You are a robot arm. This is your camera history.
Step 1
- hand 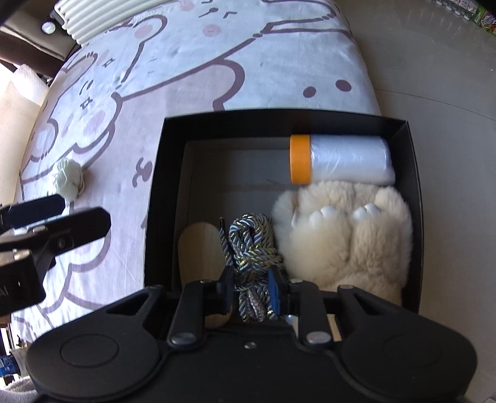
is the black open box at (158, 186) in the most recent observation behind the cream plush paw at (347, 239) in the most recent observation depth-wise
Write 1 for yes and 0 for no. 1
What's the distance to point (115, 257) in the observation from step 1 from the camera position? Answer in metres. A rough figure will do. I'd estimate 0.23 m.
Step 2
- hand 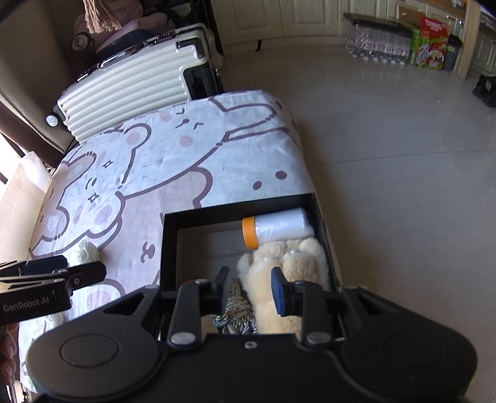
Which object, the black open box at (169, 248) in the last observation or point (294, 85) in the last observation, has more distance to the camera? I'd go with point (294, 85) in the last observation.
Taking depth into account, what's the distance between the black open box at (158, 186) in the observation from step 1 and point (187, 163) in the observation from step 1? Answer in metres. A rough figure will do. Approximately 0.06 m.
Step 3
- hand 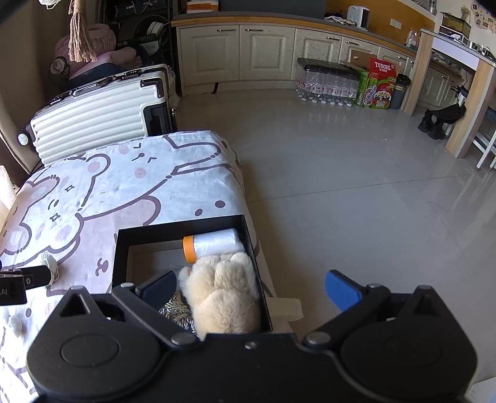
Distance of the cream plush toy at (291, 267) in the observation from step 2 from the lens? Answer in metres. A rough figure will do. The depth is 0.23 m.
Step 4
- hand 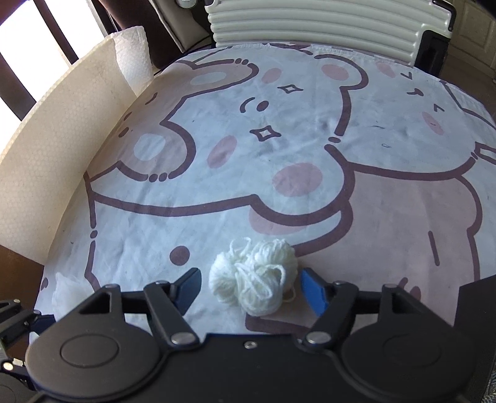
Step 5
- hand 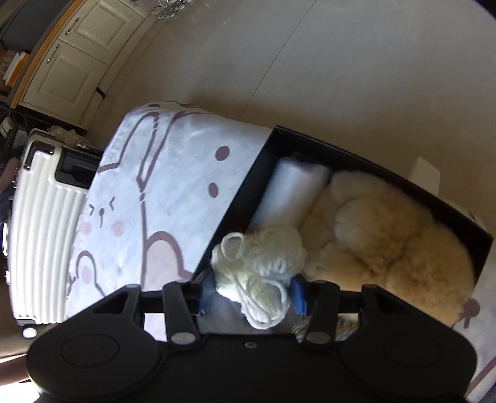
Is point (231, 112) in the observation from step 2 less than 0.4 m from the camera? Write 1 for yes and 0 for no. 0
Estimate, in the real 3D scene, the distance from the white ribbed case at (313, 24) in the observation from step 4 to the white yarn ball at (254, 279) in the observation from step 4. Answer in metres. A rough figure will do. Around 0.44 m, point to point.
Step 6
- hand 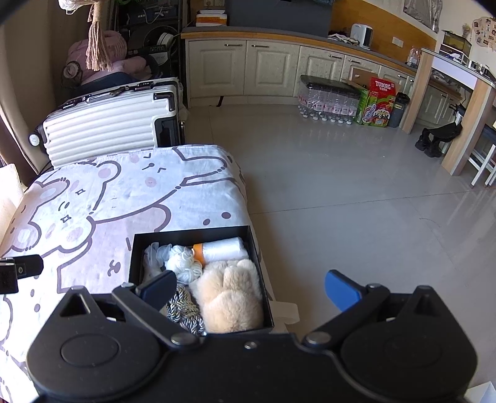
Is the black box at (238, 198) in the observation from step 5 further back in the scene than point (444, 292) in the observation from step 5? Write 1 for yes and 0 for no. 1
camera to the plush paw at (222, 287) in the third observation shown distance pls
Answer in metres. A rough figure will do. 0.26 m from the camera.
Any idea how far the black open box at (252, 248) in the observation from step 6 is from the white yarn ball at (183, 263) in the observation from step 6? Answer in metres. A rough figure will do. ~0.11 m
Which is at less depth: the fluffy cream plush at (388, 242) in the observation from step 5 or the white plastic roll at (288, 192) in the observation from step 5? The fluffy cream plush, I think.
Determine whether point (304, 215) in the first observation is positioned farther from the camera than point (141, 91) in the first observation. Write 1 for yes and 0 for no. 0
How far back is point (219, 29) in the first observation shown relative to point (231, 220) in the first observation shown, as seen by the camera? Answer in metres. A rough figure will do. I'd say 0.06 m.
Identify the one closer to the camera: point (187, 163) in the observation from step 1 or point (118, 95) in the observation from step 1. Point (187, 163) in the observation from step 1 sits closer.
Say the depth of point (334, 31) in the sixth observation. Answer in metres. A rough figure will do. 1.36 m from the camera.
